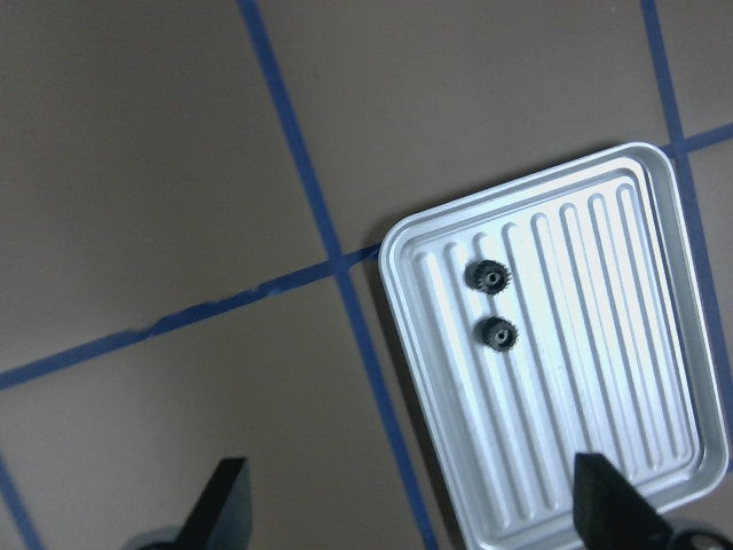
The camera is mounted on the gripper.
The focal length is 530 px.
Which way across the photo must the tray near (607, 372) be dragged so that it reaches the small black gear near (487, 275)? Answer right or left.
left
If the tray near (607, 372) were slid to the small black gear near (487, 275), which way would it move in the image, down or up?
up
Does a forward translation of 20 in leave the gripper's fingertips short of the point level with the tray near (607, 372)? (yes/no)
no
